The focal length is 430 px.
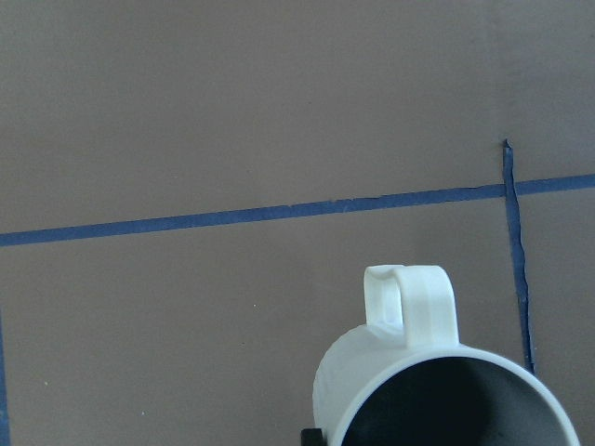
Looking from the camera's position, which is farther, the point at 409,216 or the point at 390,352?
the point at 409,216

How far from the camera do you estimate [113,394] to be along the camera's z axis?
0.334m

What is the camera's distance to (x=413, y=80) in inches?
13.10

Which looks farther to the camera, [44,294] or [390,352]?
[44,294]

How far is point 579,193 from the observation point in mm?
327

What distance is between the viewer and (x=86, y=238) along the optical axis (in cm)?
33.7

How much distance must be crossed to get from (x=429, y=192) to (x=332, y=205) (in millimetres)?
74

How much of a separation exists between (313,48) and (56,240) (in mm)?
250

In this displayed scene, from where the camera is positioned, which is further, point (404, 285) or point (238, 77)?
point (238, 77)

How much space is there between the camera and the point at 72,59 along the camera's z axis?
0.341m

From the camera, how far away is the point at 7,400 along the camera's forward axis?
336mm

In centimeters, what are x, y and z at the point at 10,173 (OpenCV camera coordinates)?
(-22.7, -4.1, 34.0)

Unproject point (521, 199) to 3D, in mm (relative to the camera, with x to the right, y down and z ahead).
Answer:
(170, -20, 328)

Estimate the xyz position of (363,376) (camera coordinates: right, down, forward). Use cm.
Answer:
(2.8, 6.5, 18.6)

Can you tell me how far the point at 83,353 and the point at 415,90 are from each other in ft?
1.075

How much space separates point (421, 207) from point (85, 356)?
284mm

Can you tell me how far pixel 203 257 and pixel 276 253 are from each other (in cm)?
5.7

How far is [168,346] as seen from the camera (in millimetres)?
334

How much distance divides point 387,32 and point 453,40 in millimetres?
51

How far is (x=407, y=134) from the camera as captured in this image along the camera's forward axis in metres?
0.332

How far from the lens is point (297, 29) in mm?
337
